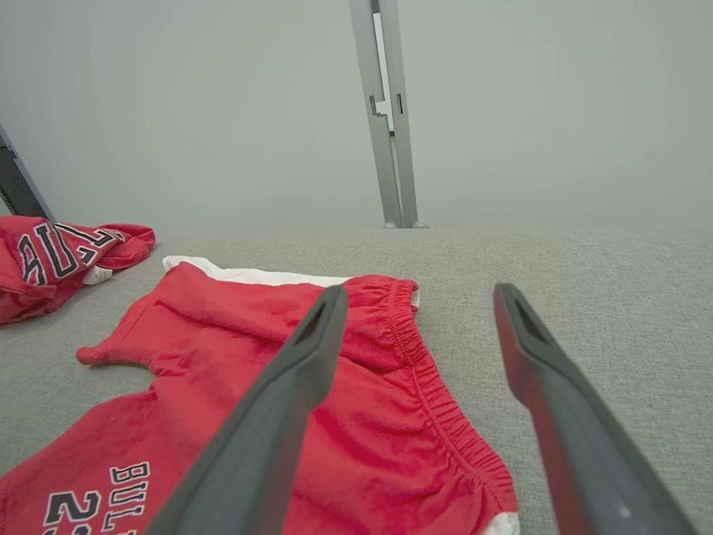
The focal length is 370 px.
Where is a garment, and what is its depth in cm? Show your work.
Location: (38, 257)
Edge pixels: (30, 217), (56, 308)
Size in the image = √((56 − 30)² + (308 − 217)²) = 95 px
Real size ≈ 10.1 cm
Distance from the camera = focal length × real size / size in the image = 370 × 10.1 / 95 = 39.3 cm
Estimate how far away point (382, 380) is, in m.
0.23
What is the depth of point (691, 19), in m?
0.55
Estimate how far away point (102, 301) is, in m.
0.39
